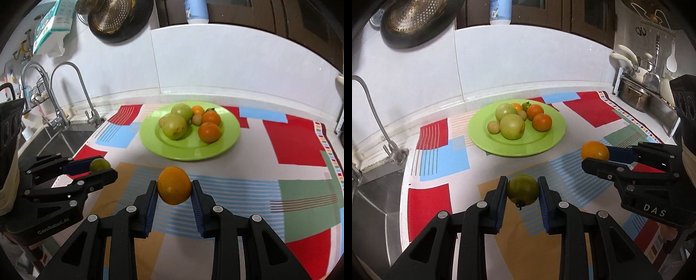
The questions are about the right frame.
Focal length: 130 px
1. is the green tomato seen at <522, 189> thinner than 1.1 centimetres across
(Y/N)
N
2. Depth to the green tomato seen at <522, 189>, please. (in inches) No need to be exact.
4
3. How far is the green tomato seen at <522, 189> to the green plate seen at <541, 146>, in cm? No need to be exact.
14
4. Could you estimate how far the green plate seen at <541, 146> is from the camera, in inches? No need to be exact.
9
